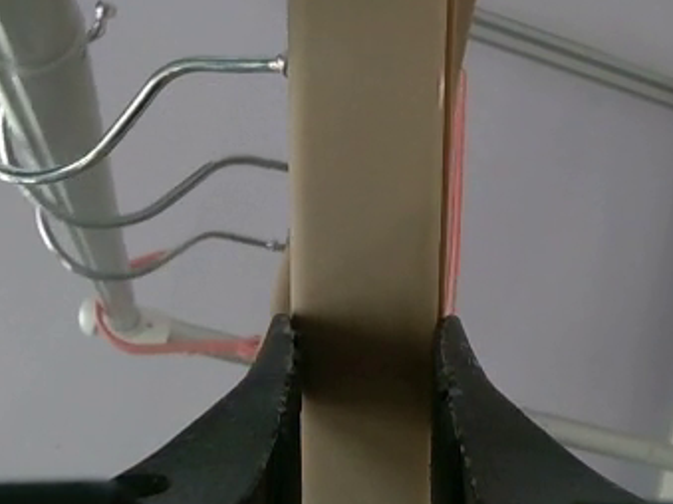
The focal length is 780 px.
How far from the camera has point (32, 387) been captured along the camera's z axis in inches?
32.78

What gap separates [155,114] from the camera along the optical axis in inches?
33.41

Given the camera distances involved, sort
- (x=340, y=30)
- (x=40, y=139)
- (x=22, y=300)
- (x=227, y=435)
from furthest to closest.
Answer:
1. (x=22, y=300)
2. (x=40, y=139)
3. (x=340, y=30)
4. (x=227, y=435)

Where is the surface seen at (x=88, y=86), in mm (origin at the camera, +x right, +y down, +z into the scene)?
(-52, -35, 166)

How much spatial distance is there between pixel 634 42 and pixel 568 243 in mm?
244

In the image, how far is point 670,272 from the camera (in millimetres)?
939

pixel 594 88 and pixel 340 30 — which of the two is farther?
pixel 594 88

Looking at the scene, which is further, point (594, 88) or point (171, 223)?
point (594, 88)

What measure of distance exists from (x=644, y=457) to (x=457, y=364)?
618 millimetres

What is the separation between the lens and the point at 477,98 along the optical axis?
903 millimetres

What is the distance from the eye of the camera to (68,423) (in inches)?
32.99

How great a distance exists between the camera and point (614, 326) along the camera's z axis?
92.9 centimetres

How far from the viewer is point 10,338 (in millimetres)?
829

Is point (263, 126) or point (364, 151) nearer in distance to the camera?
point (364, 151)

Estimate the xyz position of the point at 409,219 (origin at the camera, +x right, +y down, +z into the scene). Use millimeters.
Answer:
(12, -5, 127)

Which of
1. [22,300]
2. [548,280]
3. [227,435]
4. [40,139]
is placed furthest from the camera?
[548,280]

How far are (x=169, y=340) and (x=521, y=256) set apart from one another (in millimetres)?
489

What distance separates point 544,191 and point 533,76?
0.139 m

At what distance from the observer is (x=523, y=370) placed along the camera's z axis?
912 millimetres

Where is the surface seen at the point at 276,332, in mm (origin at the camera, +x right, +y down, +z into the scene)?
(-10, 13, 133)

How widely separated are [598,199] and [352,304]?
857 mm

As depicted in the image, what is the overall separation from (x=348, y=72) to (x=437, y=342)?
46mm

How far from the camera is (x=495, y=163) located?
90.6 cm
